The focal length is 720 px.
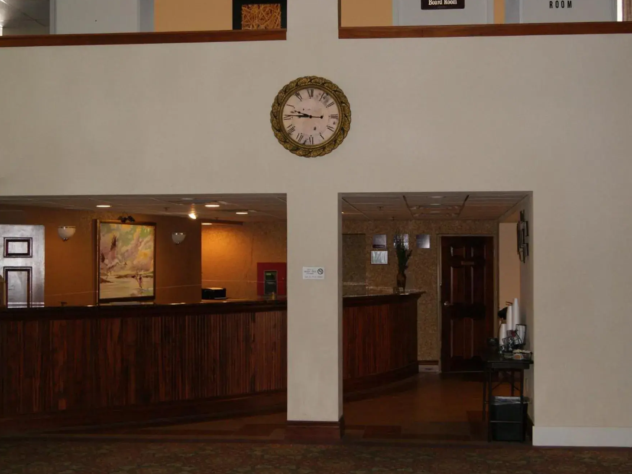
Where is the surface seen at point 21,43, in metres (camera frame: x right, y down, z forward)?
(-2.70, -1.76, 6.57)

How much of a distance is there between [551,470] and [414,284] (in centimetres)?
581

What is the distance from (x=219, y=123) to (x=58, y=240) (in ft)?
14.3

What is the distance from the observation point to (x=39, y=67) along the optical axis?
6560 mm

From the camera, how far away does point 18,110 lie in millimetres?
6559

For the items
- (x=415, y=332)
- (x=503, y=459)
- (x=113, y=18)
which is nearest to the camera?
(x=503, y=459)

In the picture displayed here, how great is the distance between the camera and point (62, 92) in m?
6.54

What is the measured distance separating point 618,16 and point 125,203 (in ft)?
17.0

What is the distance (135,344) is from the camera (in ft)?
23.9

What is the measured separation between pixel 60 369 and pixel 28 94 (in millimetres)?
2630

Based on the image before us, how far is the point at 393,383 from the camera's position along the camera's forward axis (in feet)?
32.0

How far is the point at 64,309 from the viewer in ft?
22.8

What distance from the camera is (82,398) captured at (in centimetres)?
704

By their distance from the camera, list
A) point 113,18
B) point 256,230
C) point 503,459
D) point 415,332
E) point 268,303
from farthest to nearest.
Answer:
point 256,230 → point 415,332 → point 268,303 → point 113,18 → point 503,459

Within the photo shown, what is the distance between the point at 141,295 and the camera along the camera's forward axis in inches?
433

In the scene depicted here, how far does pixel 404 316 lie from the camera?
10.1 metres

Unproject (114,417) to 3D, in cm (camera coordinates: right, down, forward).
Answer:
(-201, 179, 713)

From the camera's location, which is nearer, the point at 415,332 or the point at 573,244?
the point at 573,244

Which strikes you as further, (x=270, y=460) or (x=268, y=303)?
(x=268, y=303)

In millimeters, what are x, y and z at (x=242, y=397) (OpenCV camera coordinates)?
(-804, 1758, 7837)

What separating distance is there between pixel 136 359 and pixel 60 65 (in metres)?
2.95

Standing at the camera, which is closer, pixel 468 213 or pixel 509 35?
pixel 509 35

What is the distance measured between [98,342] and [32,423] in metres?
0.96
